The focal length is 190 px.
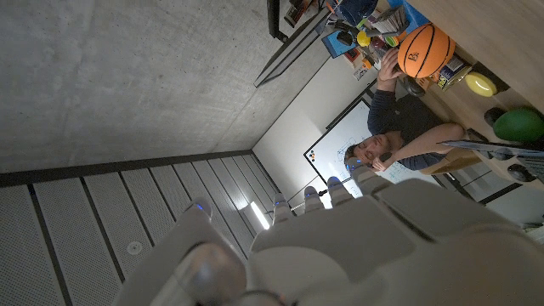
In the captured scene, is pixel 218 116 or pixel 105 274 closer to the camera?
pixel 105 274

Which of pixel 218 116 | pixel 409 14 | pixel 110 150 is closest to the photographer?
pixel 409 14

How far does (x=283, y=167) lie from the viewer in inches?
100.87

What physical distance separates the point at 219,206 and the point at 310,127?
137.8 centimetres

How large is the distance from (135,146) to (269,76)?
116.7 cm

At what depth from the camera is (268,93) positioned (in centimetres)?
198.8

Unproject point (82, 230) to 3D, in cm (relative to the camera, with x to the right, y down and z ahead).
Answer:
(-108.0, 35.7, 107.1)

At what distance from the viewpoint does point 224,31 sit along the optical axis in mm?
1151

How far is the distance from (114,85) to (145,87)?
0.486 feet

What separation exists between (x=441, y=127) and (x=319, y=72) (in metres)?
1.71

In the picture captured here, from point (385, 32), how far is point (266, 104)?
1636 millimetres

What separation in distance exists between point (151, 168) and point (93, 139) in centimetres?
47.5

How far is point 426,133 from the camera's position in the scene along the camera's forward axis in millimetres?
886

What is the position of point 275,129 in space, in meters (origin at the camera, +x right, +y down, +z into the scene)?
(0.041, -0.421, 2.633)

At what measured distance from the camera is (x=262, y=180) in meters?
2.52

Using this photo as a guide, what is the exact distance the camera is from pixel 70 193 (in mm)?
1133

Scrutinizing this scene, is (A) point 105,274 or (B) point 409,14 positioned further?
(A) point 105,274

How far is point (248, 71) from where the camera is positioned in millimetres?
1559

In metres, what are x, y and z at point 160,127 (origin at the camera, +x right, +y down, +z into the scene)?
(-0.834, -0.241, 1.395)

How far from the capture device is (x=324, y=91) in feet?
7.45

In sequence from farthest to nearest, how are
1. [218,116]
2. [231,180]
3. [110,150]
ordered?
[231,180], [218,116], [110,150]

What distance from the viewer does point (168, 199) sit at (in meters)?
1.50
